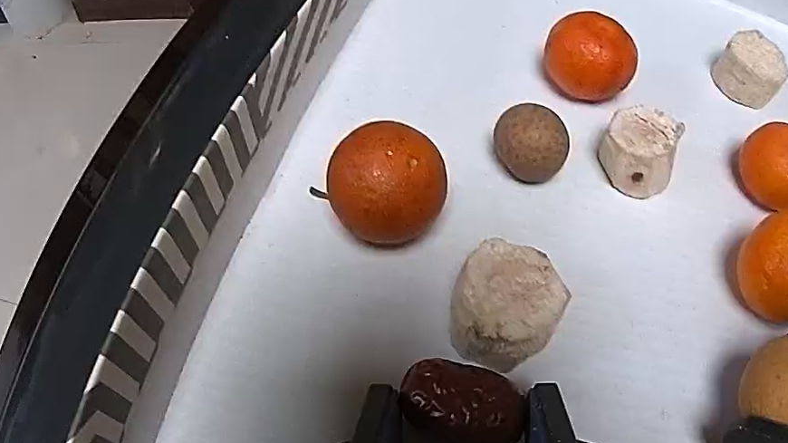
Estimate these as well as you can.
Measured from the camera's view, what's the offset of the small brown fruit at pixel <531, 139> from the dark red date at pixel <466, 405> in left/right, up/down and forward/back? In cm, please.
Right by 1.9 cm, up by 6.4 cm and forward by 3.9 cm.
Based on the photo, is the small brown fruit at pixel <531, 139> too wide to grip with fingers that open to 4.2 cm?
No.
